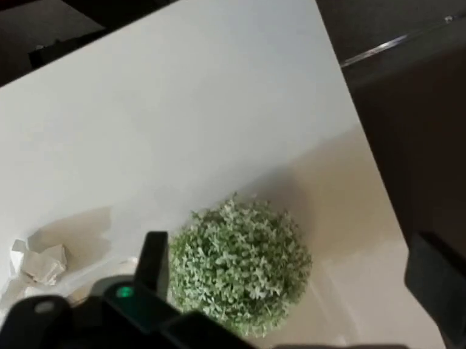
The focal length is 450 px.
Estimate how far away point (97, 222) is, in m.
0.458
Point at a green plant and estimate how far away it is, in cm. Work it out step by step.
Location: (240, 261)
Edges: (175, 236), (304, 289)
Size in the image = sqrt((304 - 175)^2 + (289 - 236)^2) = 139 px
True size ≈ 11.6 cm
Depth = focal length * true size / size in the image = 450 * 11.6 / 139 = 37.6 cm
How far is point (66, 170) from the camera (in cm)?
44.9
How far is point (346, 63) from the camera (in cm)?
103.0
